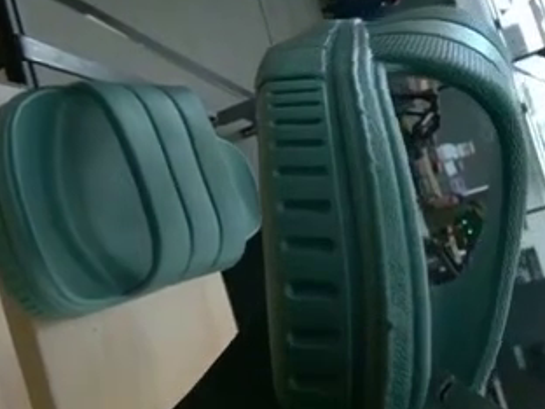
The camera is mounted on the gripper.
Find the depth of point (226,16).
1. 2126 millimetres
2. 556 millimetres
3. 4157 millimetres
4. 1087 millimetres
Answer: 3
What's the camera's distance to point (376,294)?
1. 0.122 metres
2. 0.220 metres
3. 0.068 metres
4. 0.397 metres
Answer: 3
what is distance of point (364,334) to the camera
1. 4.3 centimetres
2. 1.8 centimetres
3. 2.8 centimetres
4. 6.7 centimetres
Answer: 4
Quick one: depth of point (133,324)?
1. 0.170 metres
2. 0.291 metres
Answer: 2
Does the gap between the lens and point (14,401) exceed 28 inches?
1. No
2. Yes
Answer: 1
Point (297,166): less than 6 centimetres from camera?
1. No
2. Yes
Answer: 1
